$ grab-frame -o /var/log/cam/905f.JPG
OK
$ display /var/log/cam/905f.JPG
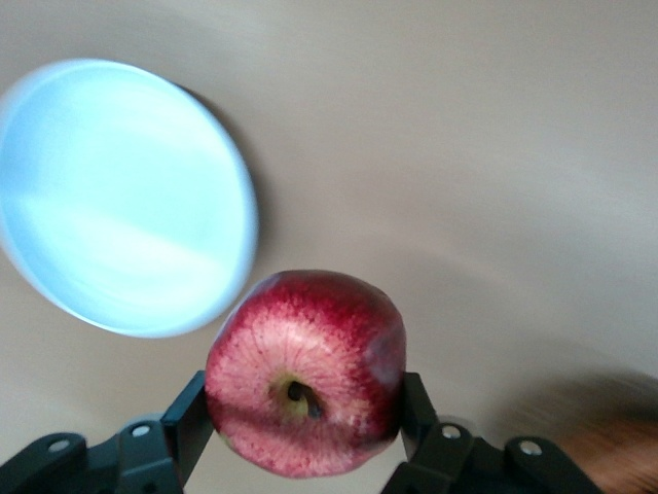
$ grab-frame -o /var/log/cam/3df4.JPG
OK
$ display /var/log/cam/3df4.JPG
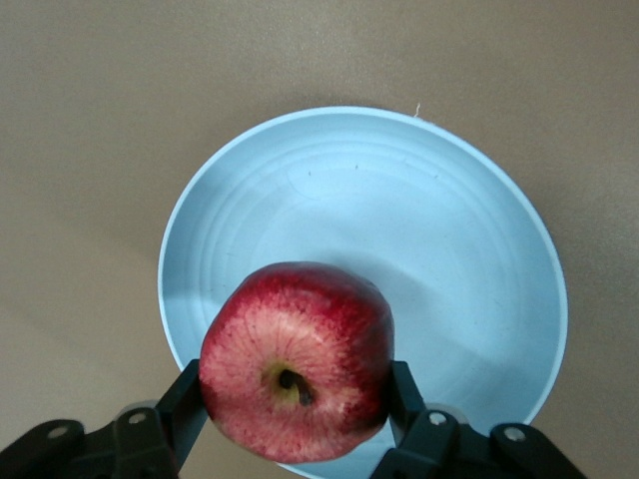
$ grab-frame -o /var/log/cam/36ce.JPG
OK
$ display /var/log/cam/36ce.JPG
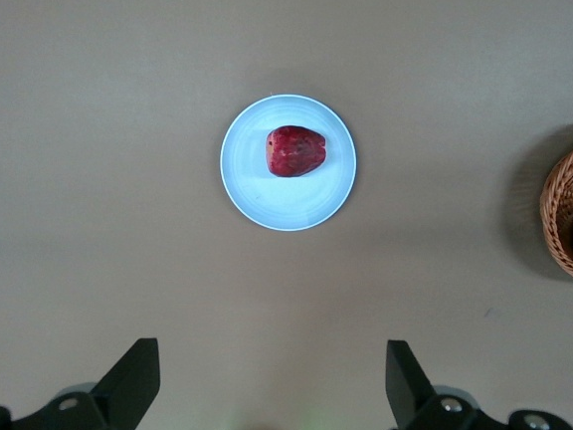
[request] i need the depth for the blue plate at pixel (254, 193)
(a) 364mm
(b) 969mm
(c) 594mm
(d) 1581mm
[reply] (c)
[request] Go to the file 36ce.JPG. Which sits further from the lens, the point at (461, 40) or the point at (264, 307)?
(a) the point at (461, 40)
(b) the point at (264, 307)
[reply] (b)
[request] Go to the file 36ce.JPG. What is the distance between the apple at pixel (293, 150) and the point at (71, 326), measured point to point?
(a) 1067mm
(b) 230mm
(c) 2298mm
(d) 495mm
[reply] (d)
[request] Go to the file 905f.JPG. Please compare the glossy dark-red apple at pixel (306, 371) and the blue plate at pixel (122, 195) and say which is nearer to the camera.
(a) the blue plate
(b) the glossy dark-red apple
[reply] (b)
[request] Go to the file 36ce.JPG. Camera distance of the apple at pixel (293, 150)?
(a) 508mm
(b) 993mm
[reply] (a)
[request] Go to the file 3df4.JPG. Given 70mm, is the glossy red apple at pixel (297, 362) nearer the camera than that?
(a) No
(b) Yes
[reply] (a)
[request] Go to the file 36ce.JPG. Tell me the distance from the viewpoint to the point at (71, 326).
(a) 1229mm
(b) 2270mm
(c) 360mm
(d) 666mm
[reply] (d)
